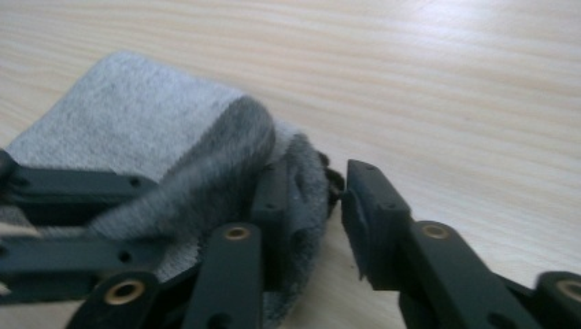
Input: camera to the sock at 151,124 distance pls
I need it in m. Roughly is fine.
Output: The camera is 0.13 m from the sock at 151,124.
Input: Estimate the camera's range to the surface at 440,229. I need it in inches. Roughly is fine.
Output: 3 in, roughly.
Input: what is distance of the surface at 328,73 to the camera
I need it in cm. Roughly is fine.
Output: It's roughly 19 cm from the lens.
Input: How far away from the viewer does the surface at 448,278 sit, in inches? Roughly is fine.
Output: The camera is 2 in from the surface at 448,278.
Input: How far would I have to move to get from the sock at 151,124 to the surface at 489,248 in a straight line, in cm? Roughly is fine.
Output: They're about 16 cm apart.
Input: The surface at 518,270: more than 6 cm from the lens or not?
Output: yes
